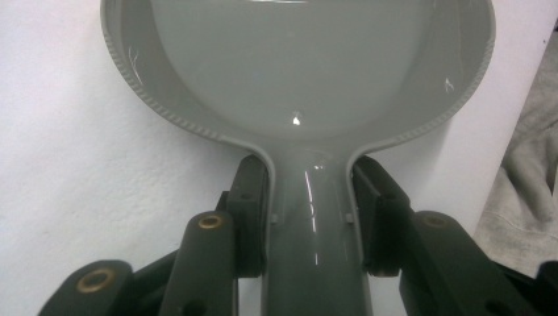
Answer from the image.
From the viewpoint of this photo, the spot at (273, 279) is 7.5 cm away.
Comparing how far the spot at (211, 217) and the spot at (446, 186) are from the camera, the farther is the spot at (446, 186).
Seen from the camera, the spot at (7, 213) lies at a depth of 12.3 cm.
